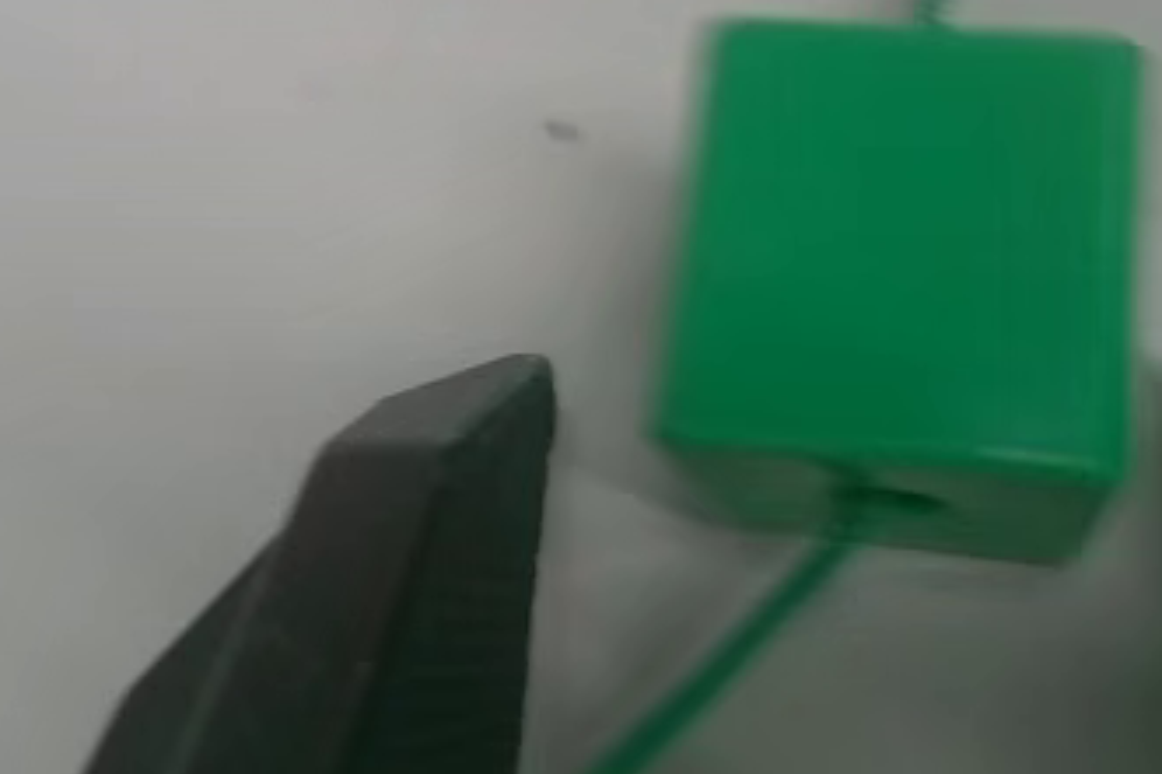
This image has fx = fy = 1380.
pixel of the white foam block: not found
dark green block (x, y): x=908, y=281
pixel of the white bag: white bag not found
